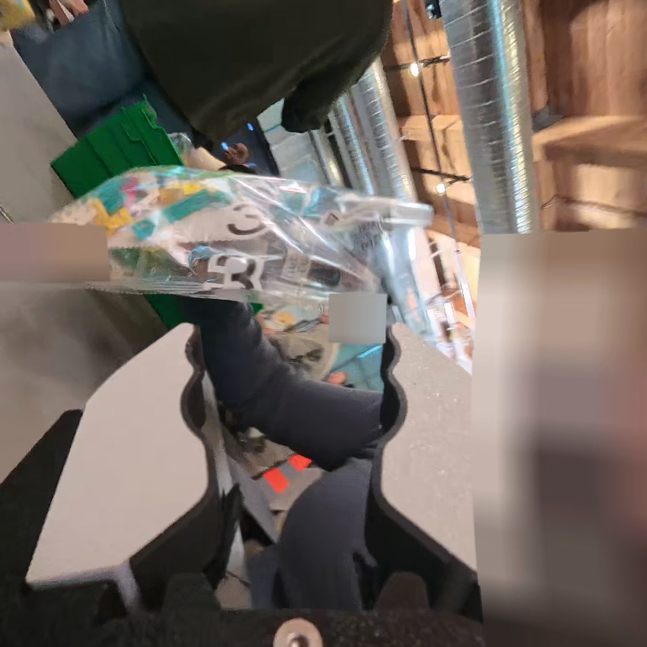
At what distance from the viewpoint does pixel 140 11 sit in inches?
34.71

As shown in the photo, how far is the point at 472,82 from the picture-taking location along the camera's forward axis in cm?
279.1

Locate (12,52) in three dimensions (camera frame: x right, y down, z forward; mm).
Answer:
(-426, -362, 570)

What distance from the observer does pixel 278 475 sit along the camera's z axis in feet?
5.933

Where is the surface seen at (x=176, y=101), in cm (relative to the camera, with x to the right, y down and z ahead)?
(-32.7, -47.3, 93.0)

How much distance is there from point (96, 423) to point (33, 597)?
3.5cm

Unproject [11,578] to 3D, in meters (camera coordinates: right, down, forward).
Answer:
(-0.045, 0.037, 0.053)

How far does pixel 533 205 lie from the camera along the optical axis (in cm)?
308.1

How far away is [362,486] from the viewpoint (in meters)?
0.396

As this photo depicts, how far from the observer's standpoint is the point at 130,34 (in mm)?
898

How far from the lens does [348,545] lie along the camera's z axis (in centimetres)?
34.3

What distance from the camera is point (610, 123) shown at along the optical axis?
3031mm

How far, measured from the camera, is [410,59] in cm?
479.6
